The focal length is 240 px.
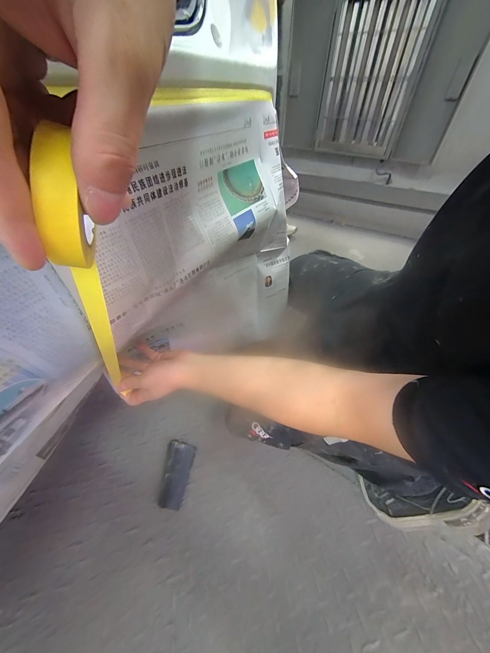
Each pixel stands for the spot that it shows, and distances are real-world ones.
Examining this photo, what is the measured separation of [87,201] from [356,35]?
1651 millimetres

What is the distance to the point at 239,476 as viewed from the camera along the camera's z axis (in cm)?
58.5

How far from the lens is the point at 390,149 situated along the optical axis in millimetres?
1238

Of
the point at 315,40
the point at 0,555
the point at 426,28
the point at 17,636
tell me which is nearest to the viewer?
the point at 17,636

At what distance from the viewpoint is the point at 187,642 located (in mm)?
403

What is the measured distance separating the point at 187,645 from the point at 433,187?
1868 millimetres

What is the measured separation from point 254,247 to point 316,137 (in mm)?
1281

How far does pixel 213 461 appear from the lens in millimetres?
606

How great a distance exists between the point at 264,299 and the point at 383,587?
2.081 feet

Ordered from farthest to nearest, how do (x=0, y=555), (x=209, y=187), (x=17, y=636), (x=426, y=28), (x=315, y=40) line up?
(x=315, y=40) > (x=426, y=28) > (x=0, y=555) > (x=17, y=636) > (x=209, y=187)

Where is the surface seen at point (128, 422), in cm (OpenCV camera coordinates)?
(-33.0, 27.2, 68.2)

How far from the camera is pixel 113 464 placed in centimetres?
60.5

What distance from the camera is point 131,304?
283mm

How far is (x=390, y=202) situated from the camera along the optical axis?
1.425m

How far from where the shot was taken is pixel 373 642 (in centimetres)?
41.1

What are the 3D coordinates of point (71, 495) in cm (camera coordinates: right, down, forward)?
(-40.3, 39.2, 55.8)

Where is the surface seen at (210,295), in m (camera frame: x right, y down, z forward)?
(-0.074, -0.065, 0.507)

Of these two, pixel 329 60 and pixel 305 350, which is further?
pixel 329 60

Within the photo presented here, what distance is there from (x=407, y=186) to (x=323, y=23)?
2.767 ft

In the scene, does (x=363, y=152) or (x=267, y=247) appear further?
(x=363, y=152)

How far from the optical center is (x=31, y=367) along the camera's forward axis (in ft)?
0.695

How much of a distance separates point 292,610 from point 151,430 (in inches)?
18.63

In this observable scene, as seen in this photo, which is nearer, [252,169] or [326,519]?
[252,169]
